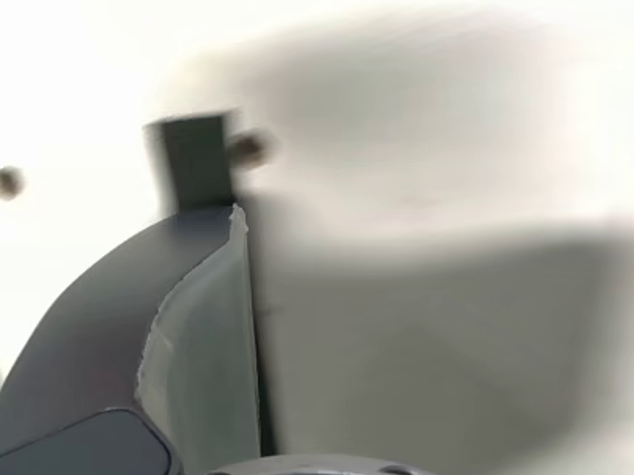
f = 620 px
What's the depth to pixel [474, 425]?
185 millimeters.
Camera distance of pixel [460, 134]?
150 millimeters, roughly.
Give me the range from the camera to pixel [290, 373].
176 millimeters.
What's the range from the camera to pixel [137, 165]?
I'd say 150 millimeters.
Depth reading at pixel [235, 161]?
150 millimeters.
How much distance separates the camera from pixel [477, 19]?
Somewhere near 141 millimeters.
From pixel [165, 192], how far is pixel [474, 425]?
Estimated: 112 millimeters.
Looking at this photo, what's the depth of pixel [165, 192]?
Roughly 153 millimeters from the viewpoint.
